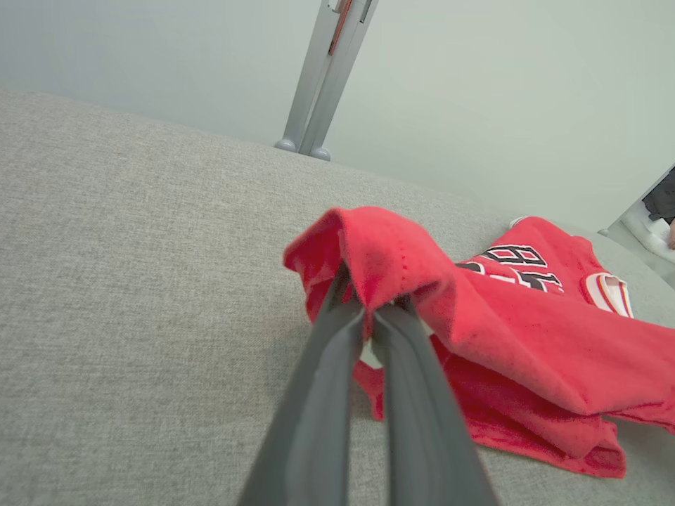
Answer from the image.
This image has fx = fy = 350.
- Quick one: depth of point column 329, row 33? Reply in plain English.
- Approximately 52.9 cm.
- Is point column 62, row 145 more than 10 cm from where the picture was taken?
- Yep
- Which is nearer to us in this shot, point column 93, row 344 or point column 107, row 476? Reply in plain English.
- Point column 107, row 476 is closest.
- Not the pixel distance, the real one: how far is point column 13, row 386 from point column 93, row 344? Reply in plain English.
- I'd say 2.8 cm.
- does point column 13, row 386 sit further than 6 cm away from the lens
- Yep
